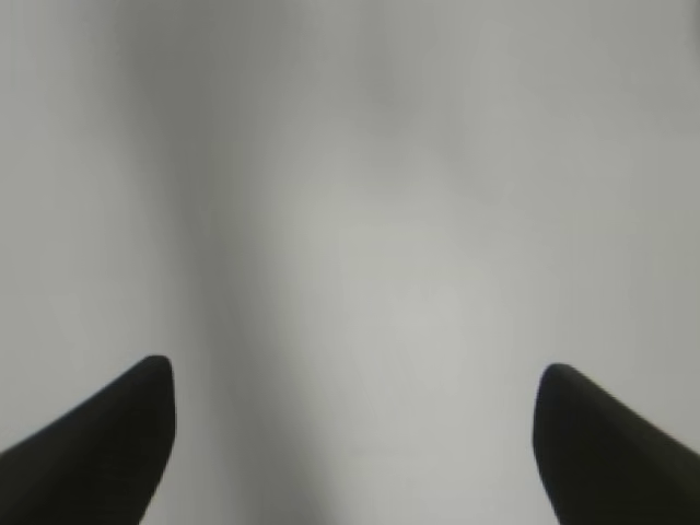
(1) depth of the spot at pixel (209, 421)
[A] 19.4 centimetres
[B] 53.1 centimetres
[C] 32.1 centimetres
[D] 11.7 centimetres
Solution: C
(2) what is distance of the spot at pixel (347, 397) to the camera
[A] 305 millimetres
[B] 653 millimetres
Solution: A
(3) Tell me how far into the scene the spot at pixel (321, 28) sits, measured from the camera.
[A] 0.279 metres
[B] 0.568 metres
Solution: A
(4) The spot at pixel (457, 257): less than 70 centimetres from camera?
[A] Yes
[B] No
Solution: A
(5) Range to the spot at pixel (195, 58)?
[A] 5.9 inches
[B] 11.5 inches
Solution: B
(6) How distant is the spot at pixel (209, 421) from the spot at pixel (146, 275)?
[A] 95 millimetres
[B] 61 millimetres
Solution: A
